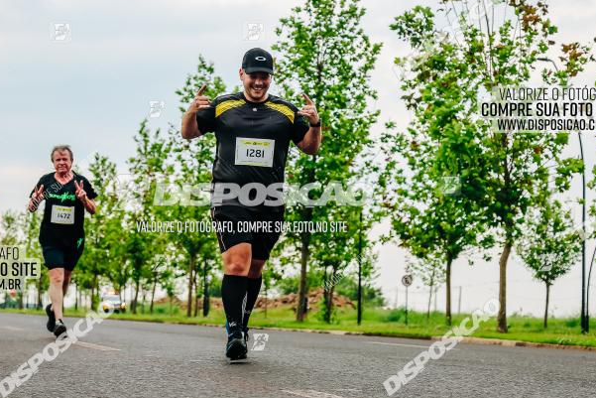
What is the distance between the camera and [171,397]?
4.57 meters

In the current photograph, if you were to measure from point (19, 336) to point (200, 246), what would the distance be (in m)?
24.6

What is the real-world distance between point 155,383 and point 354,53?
1021 inches

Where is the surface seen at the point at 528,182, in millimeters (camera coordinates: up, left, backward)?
(441, -6055, -21134)

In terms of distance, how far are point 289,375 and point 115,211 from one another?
1604 inches

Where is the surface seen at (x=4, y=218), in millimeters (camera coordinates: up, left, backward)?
(-1857, 27611, -72604)

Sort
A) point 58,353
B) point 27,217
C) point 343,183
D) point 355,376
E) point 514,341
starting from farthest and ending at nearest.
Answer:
1. point 27,217
2. point 343,183
3. point 514,341
4. point 58,353
5. point 355,376

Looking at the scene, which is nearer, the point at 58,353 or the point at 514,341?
the point at 58,353

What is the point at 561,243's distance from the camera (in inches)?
1441

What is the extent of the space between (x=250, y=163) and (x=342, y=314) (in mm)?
54847

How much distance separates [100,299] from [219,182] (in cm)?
6506

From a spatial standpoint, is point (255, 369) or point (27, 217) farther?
point (27, 217)

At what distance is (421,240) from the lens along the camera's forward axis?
81.1 ft

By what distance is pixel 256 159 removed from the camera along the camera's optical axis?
6.90 metres

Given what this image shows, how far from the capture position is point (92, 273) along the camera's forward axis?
52908mm

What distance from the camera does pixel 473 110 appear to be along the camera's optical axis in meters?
21.9

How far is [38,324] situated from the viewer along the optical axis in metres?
19.1

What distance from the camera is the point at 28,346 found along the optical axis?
8868mm

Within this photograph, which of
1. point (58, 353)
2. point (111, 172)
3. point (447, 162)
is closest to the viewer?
point (58, 353)

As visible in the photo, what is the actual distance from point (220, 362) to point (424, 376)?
181 centimetres

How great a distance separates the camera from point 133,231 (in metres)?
42.0

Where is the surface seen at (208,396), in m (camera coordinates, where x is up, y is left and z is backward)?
(-1.16, 0.53, -4.60)

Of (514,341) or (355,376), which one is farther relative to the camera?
(514,341)
